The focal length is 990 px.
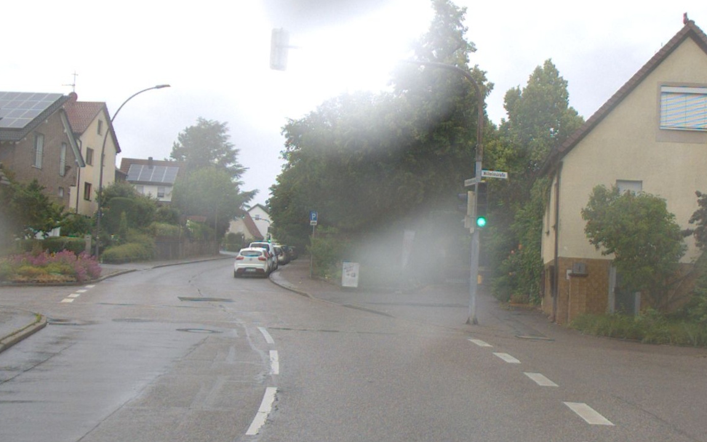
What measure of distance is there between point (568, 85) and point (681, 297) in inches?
1505

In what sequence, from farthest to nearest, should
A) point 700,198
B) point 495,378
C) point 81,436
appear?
point 700,198 → point 495,378 → point 81,436

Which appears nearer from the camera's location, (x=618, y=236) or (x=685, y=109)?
(x=618, y=236)

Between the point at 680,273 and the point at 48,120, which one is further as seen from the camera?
the point at 48,120

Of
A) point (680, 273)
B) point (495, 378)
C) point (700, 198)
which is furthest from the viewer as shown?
point (680, 273)

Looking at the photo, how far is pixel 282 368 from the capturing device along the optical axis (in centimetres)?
1322

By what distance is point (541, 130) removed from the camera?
59529mm

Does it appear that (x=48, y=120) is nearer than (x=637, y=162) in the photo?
No

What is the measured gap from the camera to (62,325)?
61.1 feet

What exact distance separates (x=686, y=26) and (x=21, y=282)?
2254 cm

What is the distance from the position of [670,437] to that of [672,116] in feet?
62.5

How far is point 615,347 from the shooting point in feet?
67.3

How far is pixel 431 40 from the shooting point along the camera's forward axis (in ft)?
147

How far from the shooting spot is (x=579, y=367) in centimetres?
1541

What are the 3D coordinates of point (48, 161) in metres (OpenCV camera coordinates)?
(-20.84, -3.85, 68.85)

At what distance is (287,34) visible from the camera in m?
24.6

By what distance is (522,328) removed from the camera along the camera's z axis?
2368cm

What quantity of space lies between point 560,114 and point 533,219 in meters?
29.4

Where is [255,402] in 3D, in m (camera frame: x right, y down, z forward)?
(-1.01, 1.78, 10.23)

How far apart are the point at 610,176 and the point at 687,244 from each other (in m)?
2.68

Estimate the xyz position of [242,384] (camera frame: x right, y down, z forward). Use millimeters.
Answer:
(-1305, 1838, 11737)

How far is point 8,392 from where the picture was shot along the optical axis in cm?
1071

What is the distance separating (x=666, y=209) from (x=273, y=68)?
10.1 m
